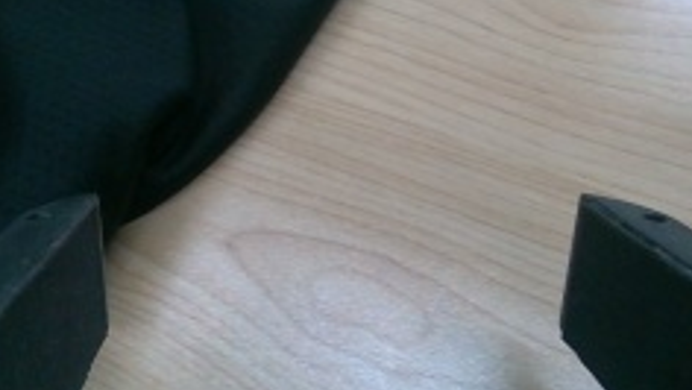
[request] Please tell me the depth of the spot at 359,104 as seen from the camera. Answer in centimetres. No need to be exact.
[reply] 16
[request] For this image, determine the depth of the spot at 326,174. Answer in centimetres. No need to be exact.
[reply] 15
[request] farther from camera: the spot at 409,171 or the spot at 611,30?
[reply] spot at 611,30
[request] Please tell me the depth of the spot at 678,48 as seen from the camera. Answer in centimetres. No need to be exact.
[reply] 17
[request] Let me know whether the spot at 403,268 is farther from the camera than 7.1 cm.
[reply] yes
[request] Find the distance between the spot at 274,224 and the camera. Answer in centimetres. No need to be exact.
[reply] 14
